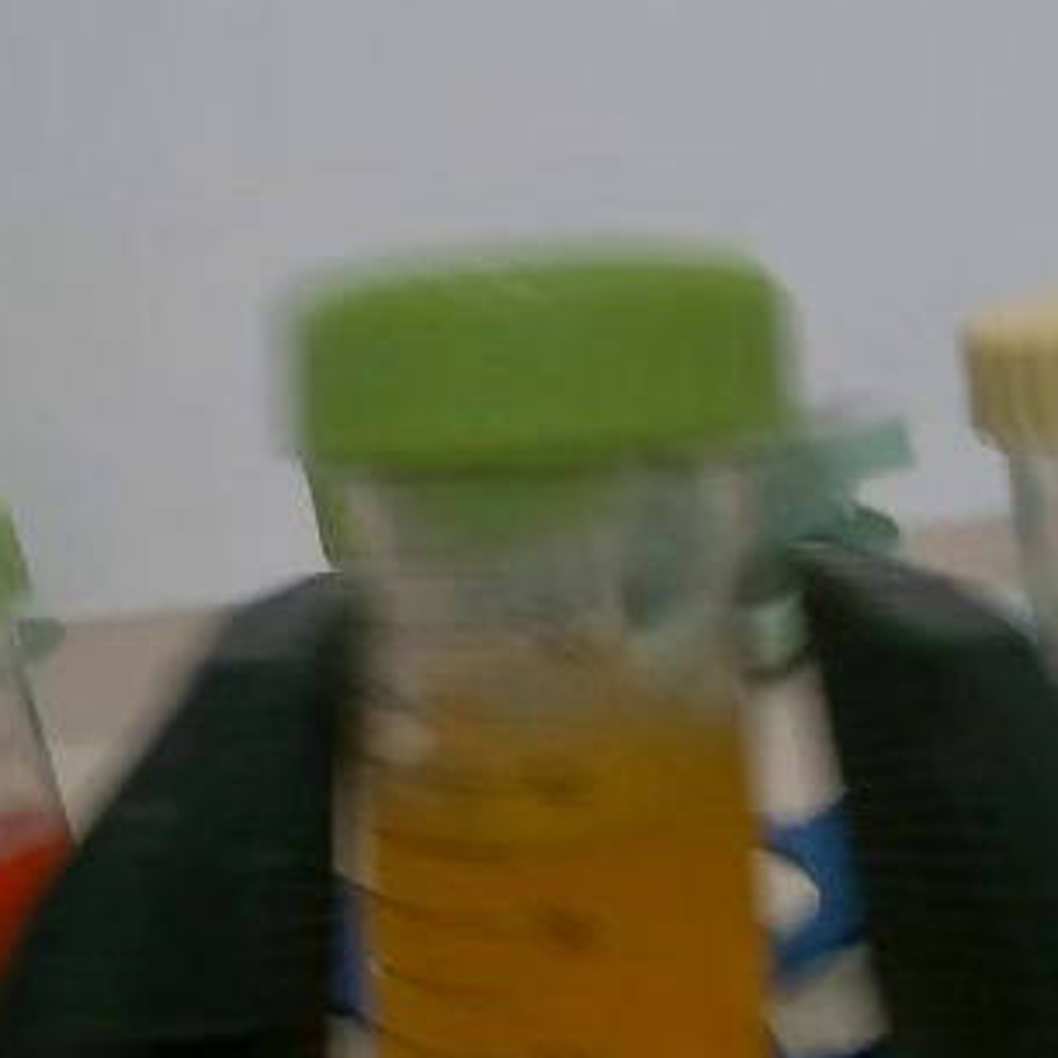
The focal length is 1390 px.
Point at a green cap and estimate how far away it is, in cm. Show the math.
Pixel: (542, 359)
Opposite edges: (295, 378), (784, 350)
Apparent size = sqrt((784 - 295)^2 + (378 - 350)^2) = 490 px
Real size: about 3.2 cm
Distance from the camera = focal length * real size / apparent size = 1390 * 3.2 / 490 = 9.1 cm
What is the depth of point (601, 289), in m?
0.08
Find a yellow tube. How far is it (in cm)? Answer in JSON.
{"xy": [563, 1018], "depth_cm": 8.9}
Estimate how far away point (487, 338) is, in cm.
8.3
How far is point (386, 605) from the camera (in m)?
0.09
